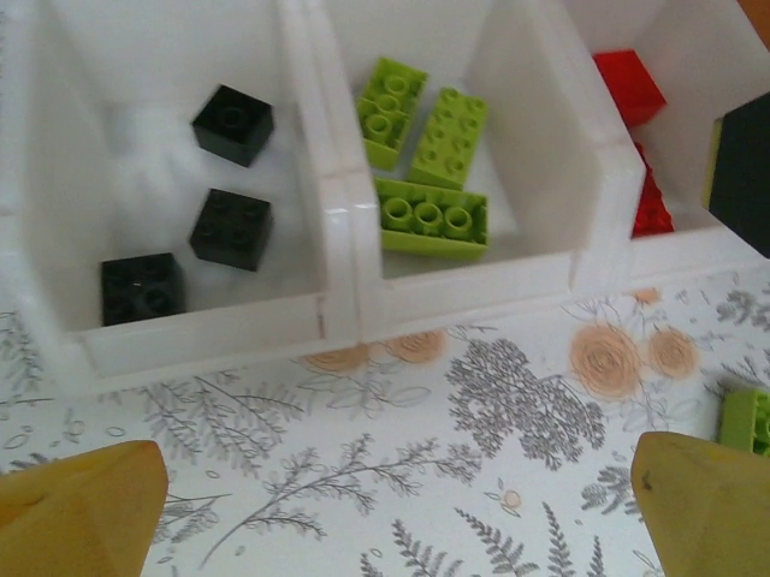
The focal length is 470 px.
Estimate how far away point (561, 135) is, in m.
0.224
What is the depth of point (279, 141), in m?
0.270
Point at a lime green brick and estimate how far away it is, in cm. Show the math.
Location: (442, 161)
Edge pixels: (424, 132), (474, 149)
Size in the image = √((474 - 424)² + (149 - 132)²) = 53 px
True size ≈ 3.0 cm
Depth = focal length · true size / size in the image = 470 · 3.0 / 53 = 26.6 cm
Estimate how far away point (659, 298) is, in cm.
27.5
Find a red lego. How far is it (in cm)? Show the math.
Location: (638, 96)
Edge pixels: (615, 51), (649, 120)
Size in the image = √((649 - 615)² + (120 - 51)²) = 77 px
True size ≈ 5.2 cm
Depth = focal length · true size / size in the image = 470 · 5.2 / 77 = 31.7 cm
